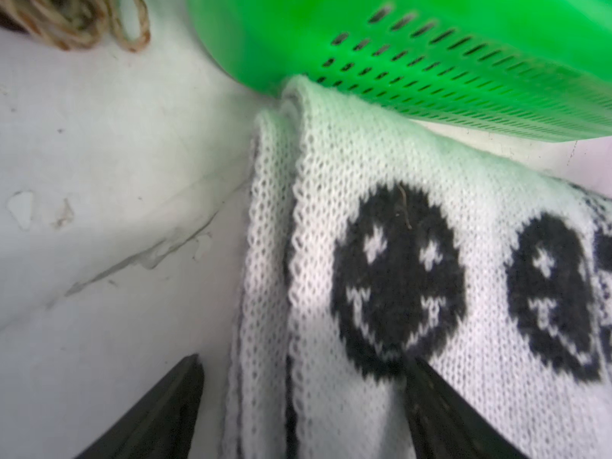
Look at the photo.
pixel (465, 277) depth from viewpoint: 3.9 inches
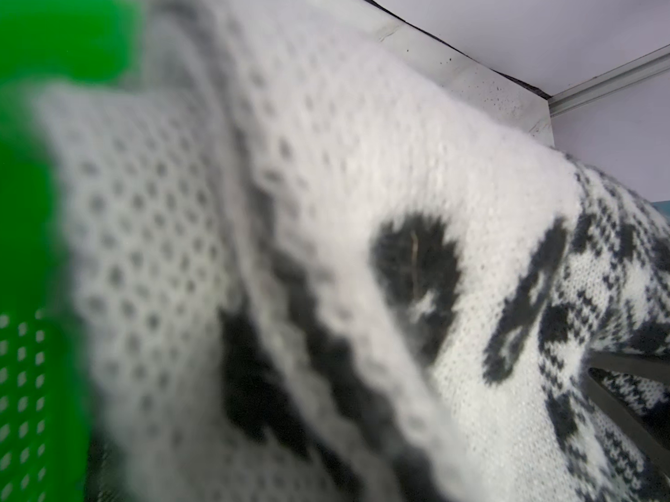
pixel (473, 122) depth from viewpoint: 3.3 inches
